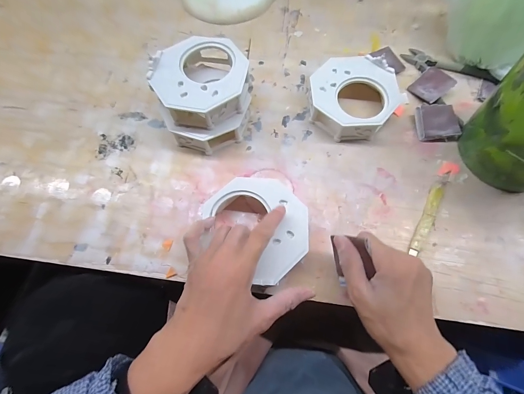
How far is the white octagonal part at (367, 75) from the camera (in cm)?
35.3
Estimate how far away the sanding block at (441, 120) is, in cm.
34.7
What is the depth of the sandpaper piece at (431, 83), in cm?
36.5
